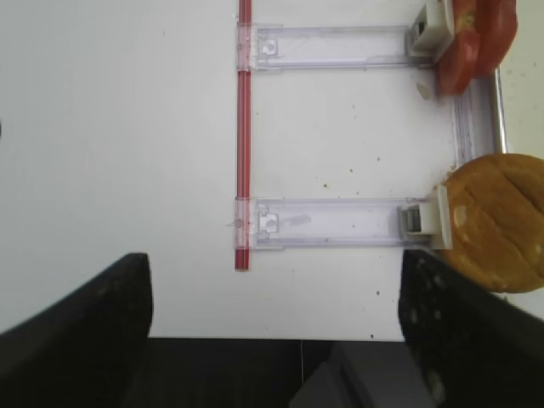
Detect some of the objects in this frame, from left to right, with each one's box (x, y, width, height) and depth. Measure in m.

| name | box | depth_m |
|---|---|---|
| red strip | [235, 0, 17, 270] | 0.325 |
| clear plastic rail | [235, 186, 216, 64] | 0.311 |
| clear plastic rail | [238, 24, 196, 47] | 0.333 |
| white plastic block | [401, 185, 51, 64] | 0.262 |
| white plastic block | [407, 0, 48, 62] | 0.290 |
| red tomato slice | [438, 30, 42, 65] | 0.275 |
| round brown bun | [443, 154, 101, 139] | 0.265 |
| red tomato slice | [475, 0, 43, 76] | 0.259 |
| metal rod | [490, 69, 18, 85] | 0.305 |

